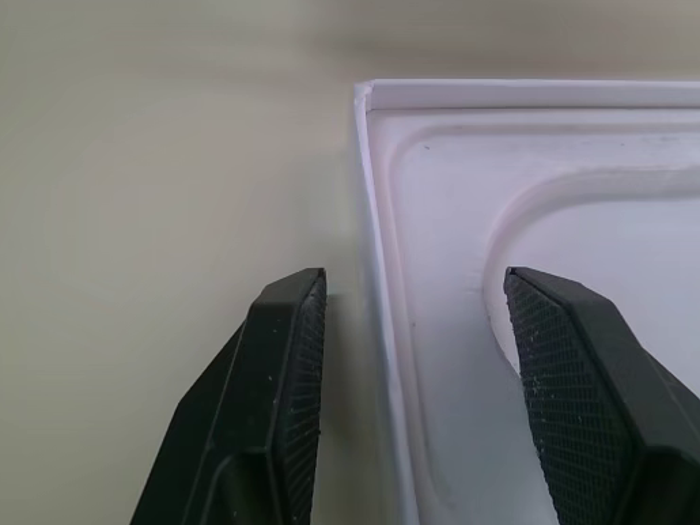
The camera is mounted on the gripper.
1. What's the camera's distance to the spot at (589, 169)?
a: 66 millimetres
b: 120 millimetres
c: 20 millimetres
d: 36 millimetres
b
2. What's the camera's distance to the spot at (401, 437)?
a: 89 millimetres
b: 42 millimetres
a
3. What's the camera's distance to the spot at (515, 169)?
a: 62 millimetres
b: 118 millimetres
b
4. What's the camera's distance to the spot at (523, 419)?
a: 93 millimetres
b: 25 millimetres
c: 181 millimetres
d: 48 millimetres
a
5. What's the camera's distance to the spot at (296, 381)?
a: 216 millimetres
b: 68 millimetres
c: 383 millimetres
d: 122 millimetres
b
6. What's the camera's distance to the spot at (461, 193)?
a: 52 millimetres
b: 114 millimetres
b
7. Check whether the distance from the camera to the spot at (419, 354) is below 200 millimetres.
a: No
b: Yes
b
